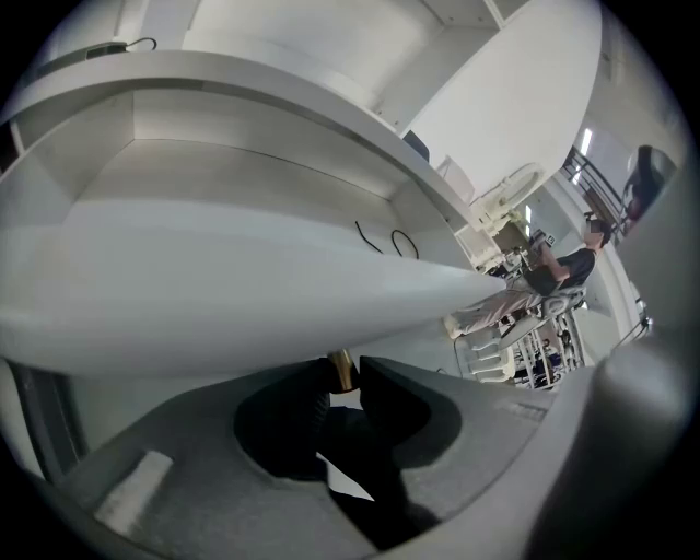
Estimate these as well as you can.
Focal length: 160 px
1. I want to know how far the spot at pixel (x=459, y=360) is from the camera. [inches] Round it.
53 in
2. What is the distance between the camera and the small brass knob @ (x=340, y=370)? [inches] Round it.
4 in
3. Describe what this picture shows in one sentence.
A fisheye view from a gripper shows its dark jaws at a small gold-coloured piece below a white furniture surface, with open white compartments above and a seated person in a dark top in the background.
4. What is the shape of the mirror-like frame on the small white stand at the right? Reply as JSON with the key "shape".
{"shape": "oval"}
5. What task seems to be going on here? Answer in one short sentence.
The gripper seems to be grasping a small gold-coloured handle on a piece of white furniture, perhaps to open it.
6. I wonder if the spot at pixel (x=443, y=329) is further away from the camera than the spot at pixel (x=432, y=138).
yes
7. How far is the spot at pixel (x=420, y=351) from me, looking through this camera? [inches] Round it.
44 in
